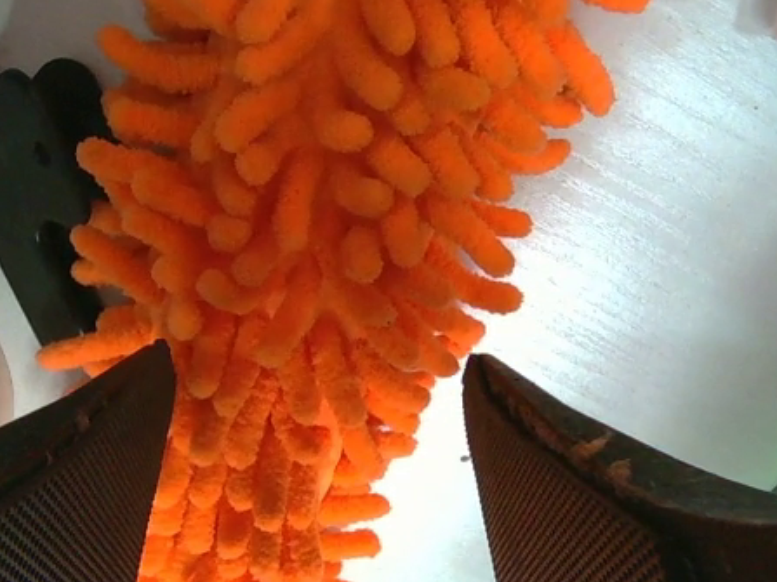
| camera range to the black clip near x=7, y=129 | 15.3 centimetres. |
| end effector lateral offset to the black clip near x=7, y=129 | 7.0 centimetres left. |
